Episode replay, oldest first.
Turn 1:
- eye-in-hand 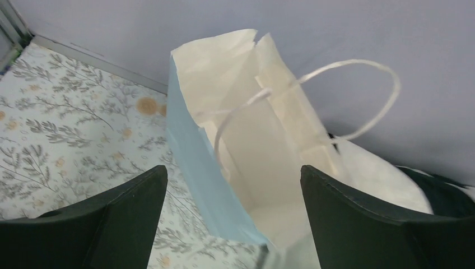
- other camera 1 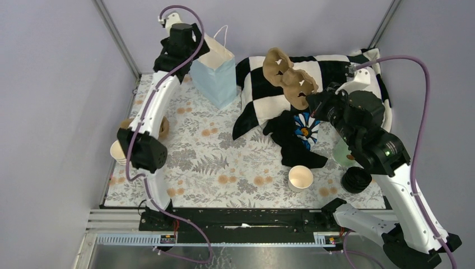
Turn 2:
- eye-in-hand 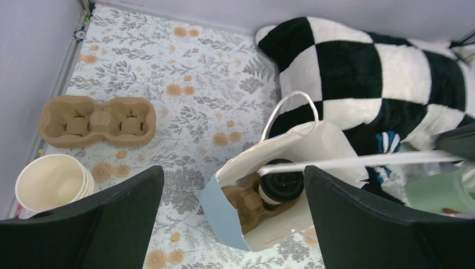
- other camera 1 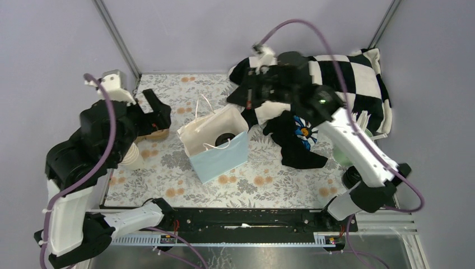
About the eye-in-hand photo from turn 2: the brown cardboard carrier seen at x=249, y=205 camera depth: 0.531 metres
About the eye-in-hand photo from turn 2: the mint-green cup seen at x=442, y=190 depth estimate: 0.608 metres
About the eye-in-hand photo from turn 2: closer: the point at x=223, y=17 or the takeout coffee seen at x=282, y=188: the takeout coffee seen at x=282, y=188
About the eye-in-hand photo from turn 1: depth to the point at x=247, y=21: 0.321 metres
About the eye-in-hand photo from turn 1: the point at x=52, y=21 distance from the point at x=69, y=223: 0.500 metres
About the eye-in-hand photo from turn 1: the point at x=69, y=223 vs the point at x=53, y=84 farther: the point at x=53, y=84
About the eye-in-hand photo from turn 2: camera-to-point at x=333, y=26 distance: 0.625 metres
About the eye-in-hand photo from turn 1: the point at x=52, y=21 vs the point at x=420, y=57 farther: the point at x=52, y=21
